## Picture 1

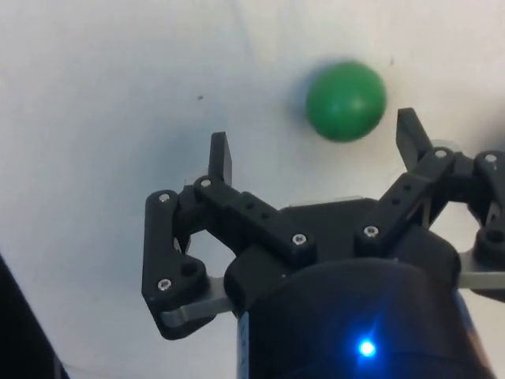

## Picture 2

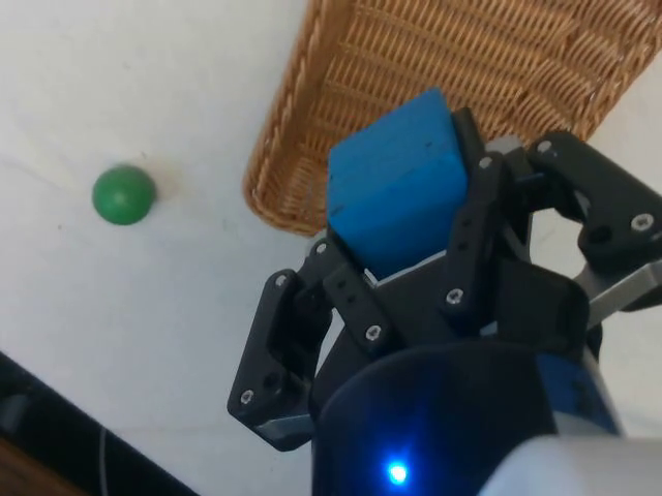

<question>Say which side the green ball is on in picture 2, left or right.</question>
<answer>left</answer>
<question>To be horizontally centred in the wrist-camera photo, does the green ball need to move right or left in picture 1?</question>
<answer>left</answer>
